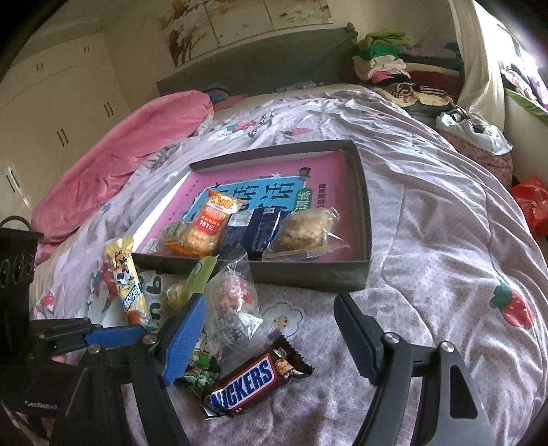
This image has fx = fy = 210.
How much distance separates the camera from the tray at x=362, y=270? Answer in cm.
13 cm

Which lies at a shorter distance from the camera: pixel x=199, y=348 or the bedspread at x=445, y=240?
pixel x=199, y=348

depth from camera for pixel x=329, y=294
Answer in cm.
15 cm

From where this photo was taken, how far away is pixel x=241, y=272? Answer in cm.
15 cm

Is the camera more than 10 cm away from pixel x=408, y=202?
yes

